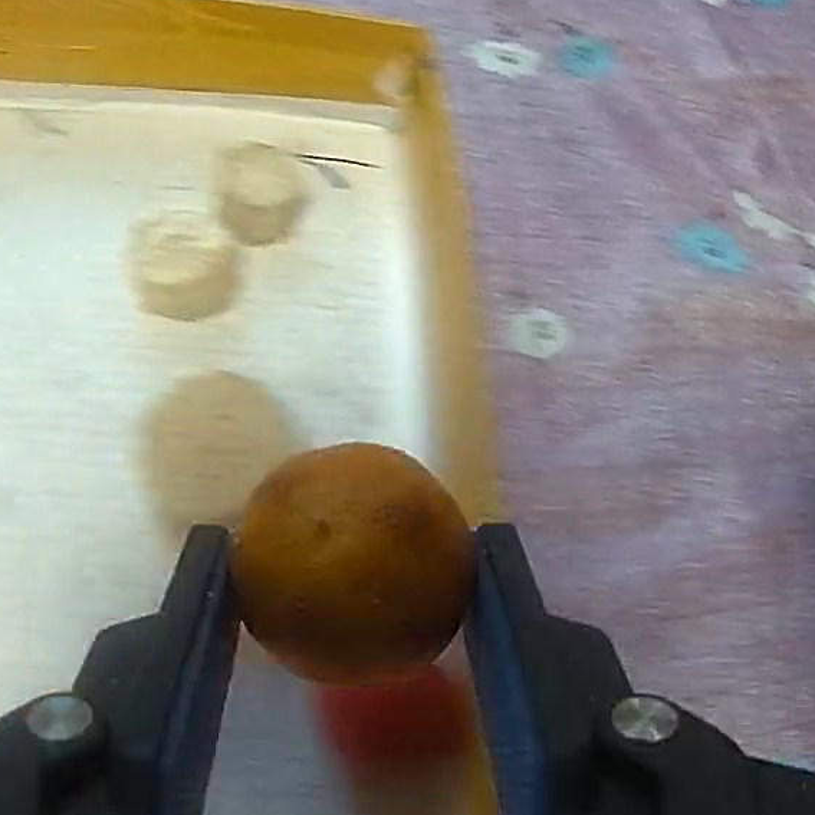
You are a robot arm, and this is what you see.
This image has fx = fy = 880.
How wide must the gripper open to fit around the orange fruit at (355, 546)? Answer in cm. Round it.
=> 3 centimetres
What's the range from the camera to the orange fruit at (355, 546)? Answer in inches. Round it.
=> 4 inches
